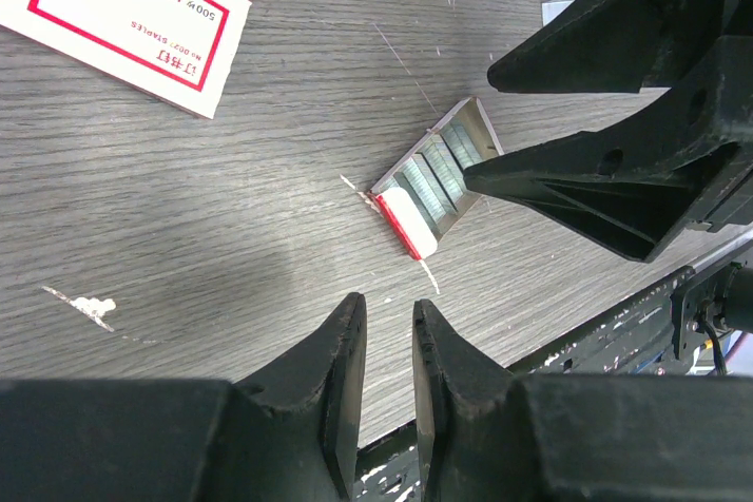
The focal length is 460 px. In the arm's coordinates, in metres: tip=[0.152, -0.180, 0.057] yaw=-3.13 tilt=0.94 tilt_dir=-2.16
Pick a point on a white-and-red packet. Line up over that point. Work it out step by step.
White-and-red packet: pixel (158, 40)
Where the gripper would land: (317, 283)
Gap right in the picture ≈ -0.057 m
Gap up in the picture ≈ 0.080 m
Picture right, in the arm's axes = (cos(yaw), sin(yaw)) = (cos(-3.13), sin(-3.13)) = (-1.000, -0.012)
Picture up, in the arm's axes = (-sin(yaw), cos(yaw)) = (0.012, -1.000)
Move = gap right · picture right + gap up · picture up = -0.057 · (-1.000, -0.012) + 0.080 · (0.012, -1.000) = (0.058, -0.079) m
New position = tip + move = (0.152, -0.180) + (0.058, -0.079) = (0.210, -0.259) m
Length of the move = √(0.058² + (-0.079)²) = 0.098 m
Lined up to begin with (within 0.02 m)? 0.098 ≥ 0.02, so no
